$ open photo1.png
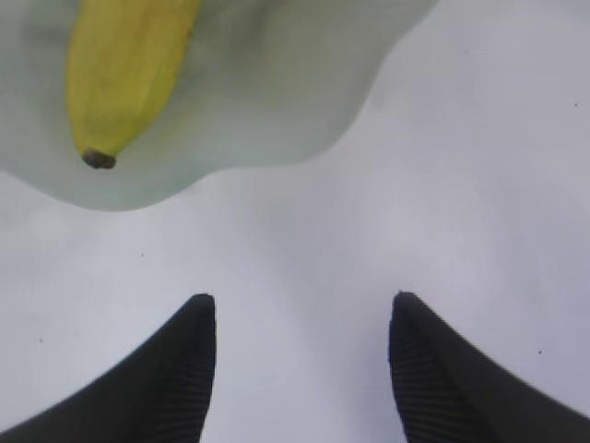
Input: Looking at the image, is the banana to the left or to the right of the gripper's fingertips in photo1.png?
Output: left
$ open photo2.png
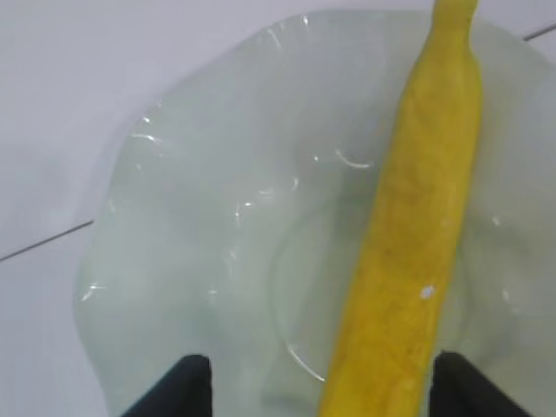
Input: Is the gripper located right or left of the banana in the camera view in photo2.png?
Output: left
